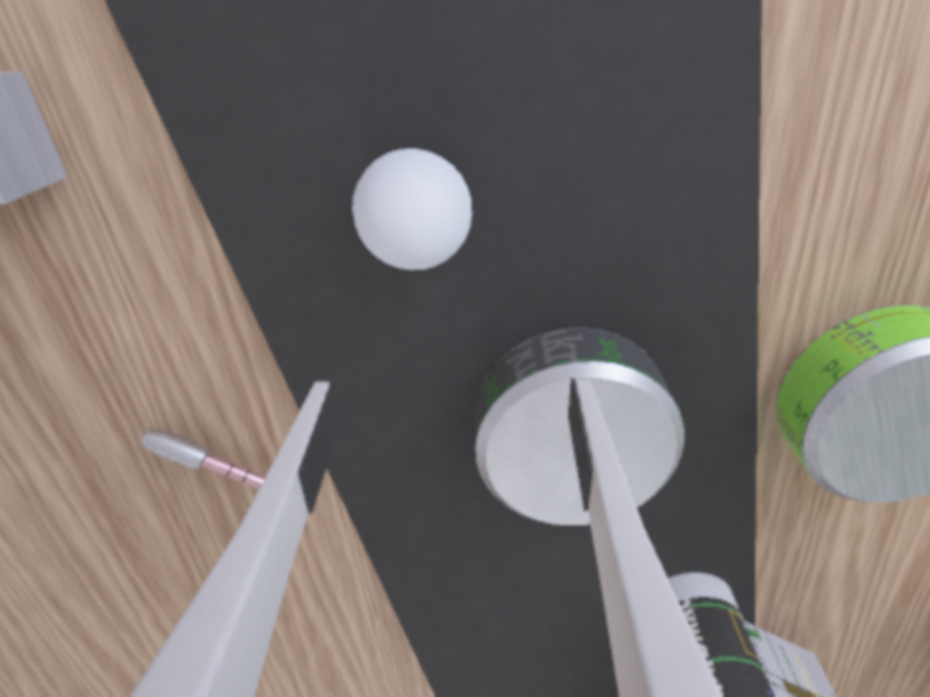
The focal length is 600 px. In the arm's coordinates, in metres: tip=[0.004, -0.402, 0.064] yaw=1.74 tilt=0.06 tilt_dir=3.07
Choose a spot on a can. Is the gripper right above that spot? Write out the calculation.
Can: at (539, 426)
Where the gripper would land: (461, 274)
Gap right in the picture ~ 0.030 m
Gap up in the picture ~ -0.050 m
Picture right, in the arm's axes = (cos(yaw), sin(yaw)) = (cos(1.74), sin(1.74)) = (-0.168, 0.986)
Picture up, in the arm's axes = (-sin(yaw), cos(yaw)) = (-0.986, -0.168)
Move = gap right * picture right + gap up * picture up = 0.030 * (-0.168, 0.986) + (-0.050) * (-0.986, -0.168) = (0.044, 0.038) m
Target = tip + move = (0.004, -0.402) + (0.044, 0.038) = (0.048, -0.364) m
Distance to move = sqrt(0.044**2 + 0.038**2) = 0.058 m
Lined up (within 0.02 m)? 0.058 >= 0.02, so no
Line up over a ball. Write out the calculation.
Ball: at (411, 210)
Where the gripper would land: (461, 274)
Gap right in the picture ~ -0.014 m
Gap up in the picture ~ 0.038 m
Picture right, in the arm's axes = (cos(yaw), sin(yaw)) = (cos(1.74), sin(1.74)) = (-0.168, 0.986)
Picture up, in the arm's axes = (-sin(yaw), cos(yaw)) = (-0.986, -0.168)
Move = gap right * picture right + gap up * picture up = -0.014 * (-0.168, 0.986) + 0.038 * (-0.986, -0.168) = (-0.035, -0.020) m
Target = tip + move = (0.004, -0.402) + (-0.035, -0.020) = (-0.031, -0.422) m
Distance to move = sqrt((-0.035)**2 + (-0.020)**2) = 0.040 m
Lined up already (within 0.02 m)? 0.040 >= 0.02, so no
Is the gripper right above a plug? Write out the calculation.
Plug: at (196, 455)
Where the gripper would land: (461, 274)
Gap right in the picture ~ -0.123 m
Gap up in the picture ~ -0.085 m
Picture right, in the arm's axes = (cos(yaw), sin(yaw)) = (cos(1.74), sin(1.74)) = (-0.168, 0.986)
Picture up, in the arm's axes = (-sin(yaw), cos(yaw)) = (-0.986, -0.168)
Move = gap right * picture right + gap up * picture up = -0.123 * (-0.168, 0.986) + (-0.085) * (-0.986, -0.168) = (0.104, -0.107) m
Target = tip + move = (0.004, -0.402) + (0.104, -0.107) = (0.108, -0.509) m
Distance to move = sqrt(0.104**2 + (-0.107)**2) = 0.149 m
Lined up (within 0.02 m)? 0.149 >= 0.02, so no
